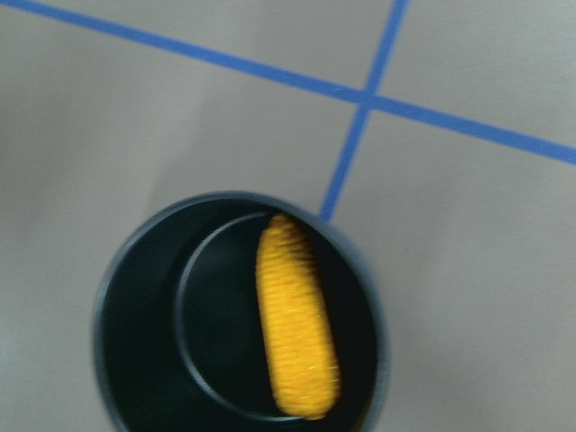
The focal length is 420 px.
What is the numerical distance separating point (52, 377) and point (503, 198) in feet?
1.27

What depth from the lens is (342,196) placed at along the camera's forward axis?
0.985 feet

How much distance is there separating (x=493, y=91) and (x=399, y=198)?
0.308ft

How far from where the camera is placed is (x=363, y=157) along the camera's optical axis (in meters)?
0.30

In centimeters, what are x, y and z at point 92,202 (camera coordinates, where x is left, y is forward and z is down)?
(16.4, 34.8, -1.0)

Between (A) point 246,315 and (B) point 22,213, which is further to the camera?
(B) point 22,213

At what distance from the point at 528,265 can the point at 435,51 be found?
15.7cm

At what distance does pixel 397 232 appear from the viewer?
29.1 cm

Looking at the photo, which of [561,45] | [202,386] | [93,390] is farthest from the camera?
[93,390]

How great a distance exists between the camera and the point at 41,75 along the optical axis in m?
0.36

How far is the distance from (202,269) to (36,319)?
0.17m

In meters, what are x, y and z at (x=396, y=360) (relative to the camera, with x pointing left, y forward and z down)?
(-0.076, 0.291, 0.102)

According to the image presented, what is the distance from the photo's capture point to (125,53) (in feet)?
1.12

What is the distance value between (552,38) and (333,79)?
14.4 cm

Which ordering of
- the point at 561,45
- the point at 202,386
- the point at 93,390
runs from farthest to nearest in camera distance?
the point at 93,390
the point at 202,386
the point at 561,45

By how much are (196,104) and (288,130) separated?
0.08 m

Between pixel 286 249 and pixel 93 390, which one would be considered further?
pixel 93 390

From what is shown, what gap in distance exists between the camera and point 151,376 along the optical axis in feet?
0.92

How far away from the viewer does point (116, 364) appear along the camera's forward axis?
25.6 centimetres

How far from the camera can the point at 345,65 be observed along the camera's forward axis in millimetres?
300

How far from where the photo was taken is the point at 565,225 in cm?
26.7

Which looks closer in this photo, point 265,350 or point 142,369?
point 142,369

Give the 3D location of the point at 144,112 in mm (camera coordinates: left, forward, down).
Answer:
(117, 337, -83)
